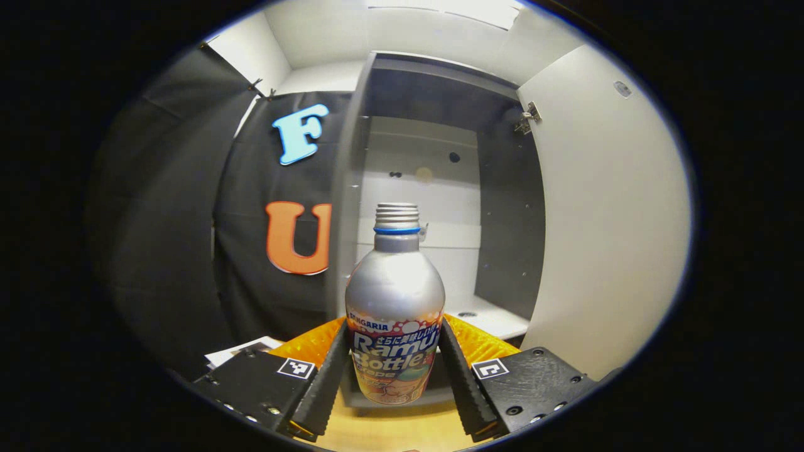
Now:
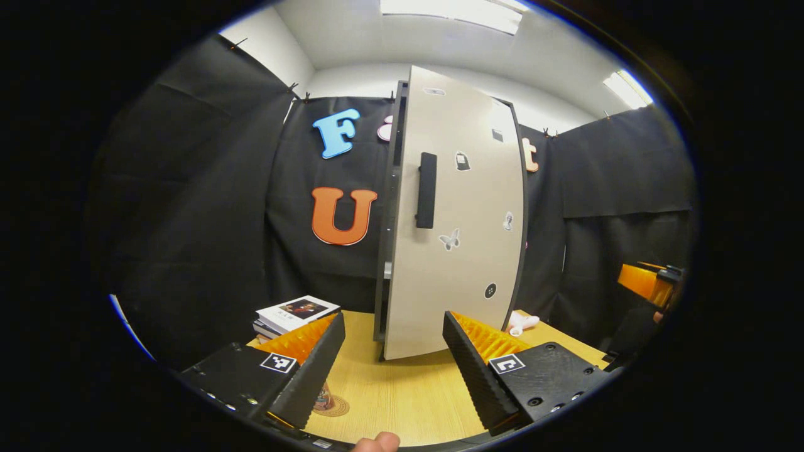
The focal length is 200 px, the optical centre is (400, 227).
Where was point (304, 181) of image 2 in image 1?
[258, 194]
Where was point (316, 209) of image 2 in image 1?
[271, 230]
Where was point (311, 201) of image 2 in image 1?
[265, 219]
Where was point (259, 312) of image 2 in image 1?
[208, 358]
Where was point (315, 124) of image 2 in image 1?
[275, 124]
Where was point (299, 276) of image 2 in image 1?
[261, 312]
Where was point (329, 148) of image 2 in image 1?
[289, 152]
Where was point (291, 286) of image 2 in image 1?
[255, 324]
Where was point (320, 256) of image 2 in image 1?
[279, 288]
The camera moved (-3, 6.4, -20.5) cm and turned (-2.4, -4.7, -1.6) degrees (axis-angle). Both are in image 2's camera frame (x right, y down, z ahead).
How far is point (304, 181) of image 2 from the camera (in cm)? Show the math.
Same point in image 1: (258, 194)
Lens distortion: too large to triangulate
Depth by eye ≈ 85.5 cm
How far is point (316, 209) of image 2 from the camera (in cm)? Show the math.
Same point in image 1: (271, 230)
Lens distortion: too large to triangulate
Depth by eye ≈ 84.8 cm
